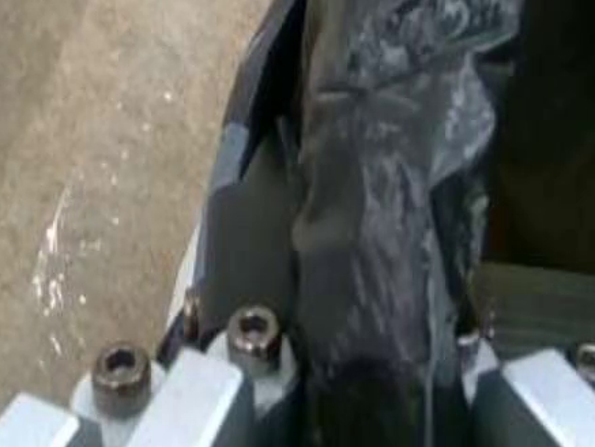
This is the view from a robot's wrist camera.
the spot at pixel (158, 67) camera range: 58 centimetres
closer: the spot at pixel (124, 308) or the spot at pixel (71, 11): The spot at pixel (124, 308)
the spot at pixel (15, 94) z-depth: 53 centimetres
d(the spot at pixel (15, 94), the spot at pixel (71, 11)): 8 centimetres
